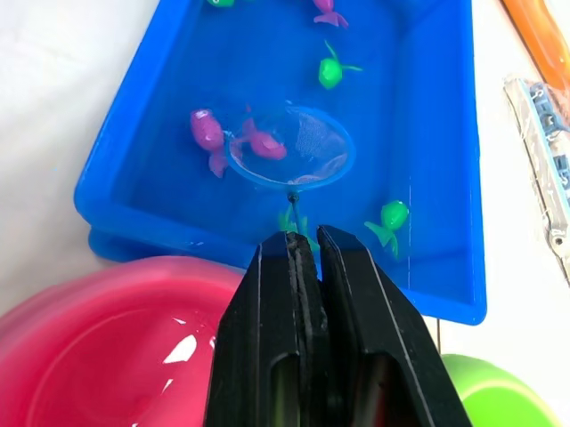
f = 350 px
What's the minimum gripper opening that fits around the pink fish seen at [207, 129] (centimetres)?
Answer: 1.6
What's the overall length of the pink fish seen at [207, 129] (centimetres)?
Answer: 2.5
